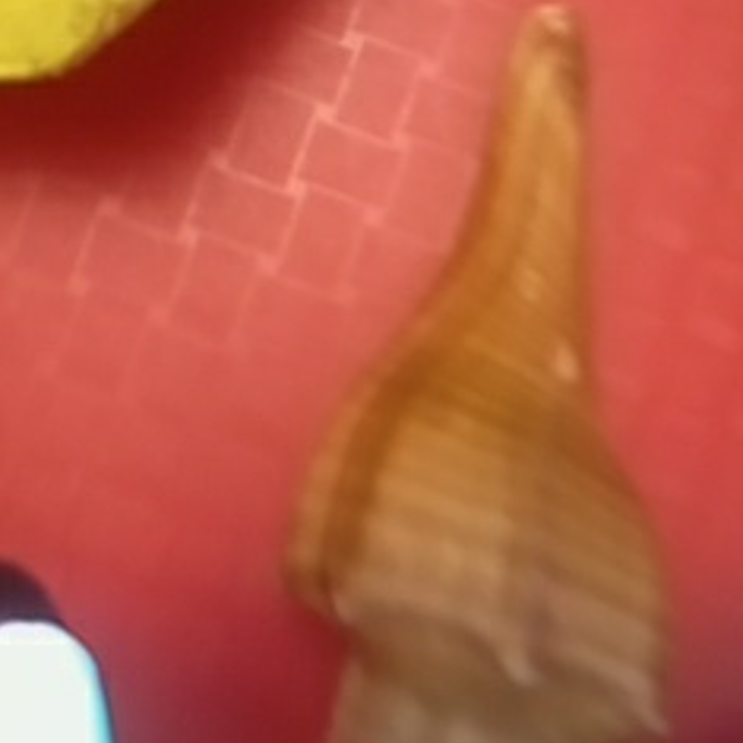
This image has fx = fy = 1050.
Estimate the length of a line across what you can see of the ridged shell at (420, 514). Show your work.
Physical span ≈ 2.9 cm
Opposite edges: (291, 535), (632, 482)
Span in pixels = sqrt((632 - 291)^2 + (535 - 482)^2) = 345 px
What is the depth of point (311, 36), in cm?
10.8
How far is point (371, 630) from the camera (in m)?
0.080
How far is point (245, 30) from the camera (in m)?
0.107
